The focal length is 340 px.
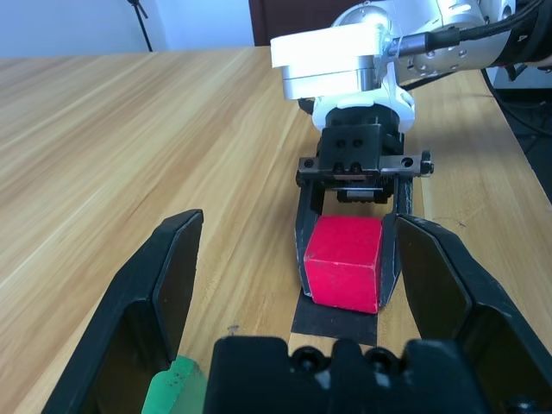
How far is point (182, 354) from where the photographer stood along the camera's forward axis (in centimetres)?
20.8

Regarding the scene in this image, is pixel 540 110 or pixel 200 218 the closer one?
pixel 200 218

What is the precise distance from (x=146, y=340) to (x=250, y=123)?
1.256 ft

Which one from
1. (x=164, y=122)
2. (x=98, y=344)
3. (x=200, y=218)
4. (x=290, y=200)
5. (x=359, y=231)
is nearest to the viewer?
(x=98, y=344)

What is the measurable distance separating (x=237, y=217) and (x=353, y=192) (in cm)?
11.3

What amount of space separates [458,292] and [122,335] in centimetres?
7.8

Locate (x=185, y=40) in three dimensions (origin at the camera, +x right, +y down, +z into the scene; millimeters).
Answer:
(-620, -1161, 2336)

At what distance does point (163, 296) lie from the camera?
0.080m

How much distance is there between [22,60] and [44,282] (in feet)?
2.774

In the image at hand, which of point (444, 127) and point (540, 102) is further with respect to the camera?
point (540, 102)

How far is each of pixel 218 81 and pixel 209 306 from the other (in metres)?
0.442

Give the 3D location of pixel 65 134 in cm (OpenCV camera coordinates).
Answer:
(-29.5, -10.5, 47.6)

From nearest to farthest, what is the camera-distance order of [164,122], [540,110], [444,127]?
[444,127], [164,122], [540,110]

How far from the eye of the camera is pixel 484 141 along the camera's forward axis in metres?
0.354

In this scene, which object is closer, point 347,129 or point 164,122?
point 347,129

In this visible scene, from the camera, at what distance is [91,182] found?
0.369 m

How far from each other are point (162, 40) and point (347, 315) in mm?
2539

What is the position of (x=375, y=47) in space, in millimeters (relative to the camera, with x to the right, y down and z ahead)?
(45, -72, 152)

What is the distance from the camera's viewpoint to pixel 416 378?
0.060 metres

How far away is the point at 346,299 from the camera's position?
0.685ft

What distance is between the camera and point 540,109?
1.975 metres

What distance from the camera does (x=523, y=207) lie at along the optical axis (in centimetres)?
27.6

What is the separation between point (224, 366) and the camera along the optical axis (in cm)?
6.2
